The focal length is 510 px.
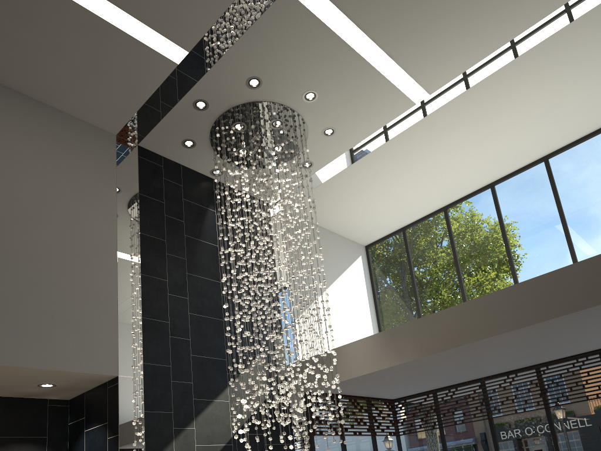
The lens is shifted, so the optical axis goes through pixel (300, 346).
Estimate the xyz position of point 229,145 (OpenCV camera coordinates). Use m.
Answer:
(-0.95, -2.71, 6.81)

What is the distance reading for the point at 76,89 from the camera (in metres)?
5.66

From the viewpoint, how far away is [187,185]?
7.06m

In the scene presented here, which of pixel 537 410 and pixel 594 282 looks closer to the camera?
pixel 594 282

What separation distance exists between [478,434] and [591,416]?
166 centimetres

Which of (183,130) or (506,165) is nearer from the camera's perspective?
(183,130)

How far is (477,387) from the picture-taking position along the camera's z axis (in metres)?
8.16

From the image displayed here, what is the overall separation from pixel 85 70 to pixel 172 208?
182 centimetres

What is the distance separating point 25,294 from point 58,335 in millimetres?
502

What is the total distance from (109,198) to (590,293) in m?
5.43

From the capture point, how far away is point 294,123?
6546 millimetres

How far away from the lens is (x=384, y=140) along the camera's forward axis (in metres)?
7.08

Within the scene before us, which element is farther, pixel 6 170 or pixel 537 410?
pixel 537 410

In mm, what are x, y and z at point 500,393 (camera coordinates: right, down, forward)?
(3113, 725, 7885)

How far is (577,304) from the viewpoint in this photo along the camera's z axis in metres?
5.12

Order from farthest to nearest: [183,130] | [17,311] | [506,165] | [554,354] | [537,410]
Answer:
[506,165] → [537,410] → [554,354] → [183,130] → [17,311]

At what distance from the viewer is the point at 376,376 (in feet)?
23.1

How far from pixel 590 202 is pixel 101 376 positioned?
23.1 ft

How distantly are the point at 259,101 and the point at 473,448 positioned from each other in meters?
5.95

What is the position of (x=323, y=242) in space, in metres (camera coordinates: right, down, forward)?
(0.41, -1.87, 9.08)

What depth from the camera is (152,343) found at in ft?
19.5

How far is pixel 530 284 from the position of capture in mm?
5471

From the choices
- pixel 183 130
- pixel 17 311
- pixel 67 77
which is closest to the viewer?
pixel 17 311
